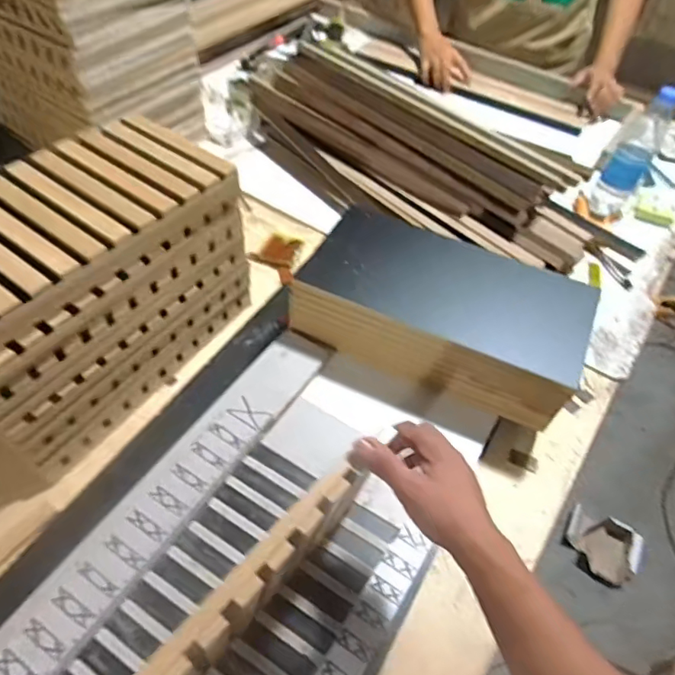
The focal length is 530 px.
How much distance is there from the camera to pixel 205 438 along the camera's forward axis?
593 mm

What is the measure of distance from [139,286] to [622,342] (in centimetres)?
68.0

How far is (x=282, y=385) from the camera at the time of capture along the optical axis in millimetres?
655

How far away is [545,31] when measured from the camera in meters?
1.206

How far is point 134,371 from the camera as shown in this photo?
636mm

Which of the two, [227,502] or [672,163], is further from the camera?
[672,163]

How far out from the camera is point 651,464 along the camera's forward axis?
156.6cm

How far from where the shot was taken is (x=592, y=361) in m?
0.778

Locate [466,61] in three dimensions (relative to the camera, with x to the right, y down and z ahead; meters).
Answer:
(0.285, -0.610, 1.228)

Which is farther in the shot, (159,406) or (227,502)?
(159,406)

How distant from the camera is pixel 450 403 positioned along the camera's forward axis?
0.722 metres

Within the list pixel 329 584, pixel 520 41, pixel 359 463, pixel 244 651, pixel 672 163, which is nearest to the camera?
pixel 359 463

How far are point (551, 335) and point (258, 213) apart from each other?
1.745 feet

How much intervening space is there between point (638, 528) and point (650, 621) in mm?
249

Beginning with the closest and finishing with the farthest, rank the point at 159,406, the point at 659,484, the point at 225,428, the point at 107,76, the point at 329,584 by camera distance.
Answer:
the point at 329,584, the point at 225,428, the point at 159,406, the point at 107,76, the point at 659,484

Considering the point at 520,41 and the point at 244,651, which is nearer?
the point at 244,651

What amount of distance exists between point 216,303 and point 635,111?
983mm

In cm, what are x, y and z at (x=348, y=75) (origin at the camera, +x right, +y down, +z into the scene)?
(1.9, -49.2, 103.4)

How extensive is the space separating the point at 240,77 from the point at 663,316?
1698mm

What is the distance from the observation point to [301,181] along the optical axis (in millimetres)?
1014

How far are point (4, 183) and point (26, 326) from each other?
0.187 meters

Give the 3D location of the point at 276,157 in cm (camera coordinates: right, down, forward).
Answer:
(-11.8, -34.3, 104.1)

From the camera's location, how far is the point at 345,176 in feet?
3.195
